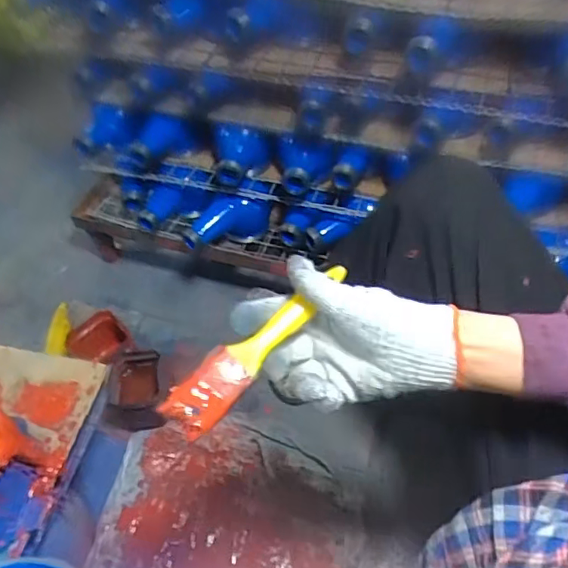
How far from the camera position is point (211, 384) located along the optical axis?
398 millimetres

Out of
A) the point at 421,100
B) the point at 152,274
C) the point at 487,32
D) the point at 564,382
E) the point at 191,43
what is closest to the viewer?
the point at 564,382

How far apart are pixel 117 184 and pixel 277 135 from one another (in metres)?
0.380

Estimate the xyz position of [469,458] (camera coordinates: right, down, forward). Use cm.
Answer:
(25.2, 23.8, 73.8)

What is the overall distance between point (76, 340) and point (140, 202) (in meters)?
0.243

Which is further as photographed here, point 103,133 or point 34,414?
point 103,133

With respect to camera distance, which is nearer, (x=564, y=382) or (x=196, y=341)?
(x=564, y=382)

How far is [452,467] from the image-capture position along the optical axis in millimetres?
743

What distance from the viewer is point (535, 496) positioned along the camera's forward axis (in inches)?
16.03

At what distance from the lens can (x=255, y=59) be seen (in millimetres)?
684

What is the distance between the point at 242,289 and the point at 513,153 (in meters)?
0.490

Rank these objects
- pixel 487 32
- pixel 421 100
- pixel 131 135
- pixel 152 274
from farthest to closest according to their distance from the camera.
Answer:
pixel 152 274 > pixel 131 135 > pixel 421 100 > pixel 487 32

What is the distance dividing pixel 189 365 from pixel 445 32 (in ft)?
1.920

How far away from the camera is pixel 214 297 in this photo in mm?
974

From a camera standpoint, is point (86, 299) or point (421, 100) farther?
point (86, 299)

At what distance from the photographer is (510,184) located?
65.4cm

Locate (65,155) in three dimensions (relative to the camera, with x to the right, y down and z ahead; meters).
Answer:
(-0.445, -0.262, 1.105)

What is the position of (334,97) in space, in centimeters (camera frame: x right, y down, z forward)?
(5.9, -22.0, 64.0)

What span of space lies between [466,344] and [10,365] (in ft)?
1.638

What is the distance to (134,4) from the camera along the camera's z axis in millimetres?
665

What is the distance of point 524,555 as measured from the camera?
37.1cm

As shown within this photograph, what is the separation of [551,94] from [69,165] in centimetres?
90.6

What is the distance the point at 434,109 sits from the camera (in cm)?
61.6
